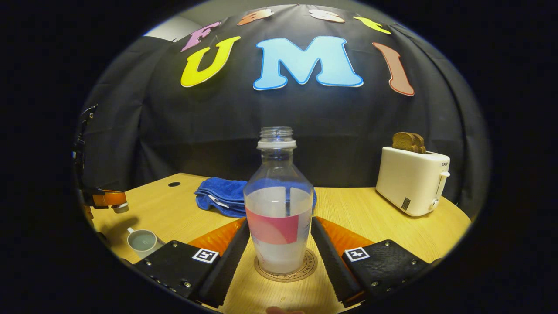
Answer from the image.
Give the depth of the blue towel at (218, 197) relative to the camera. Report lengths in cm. 29.5
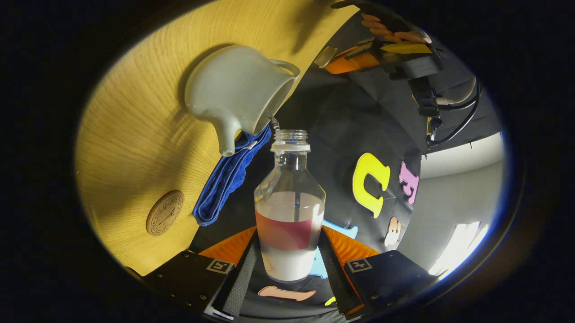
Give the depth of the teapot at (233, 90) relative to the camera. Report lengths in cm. 6.4
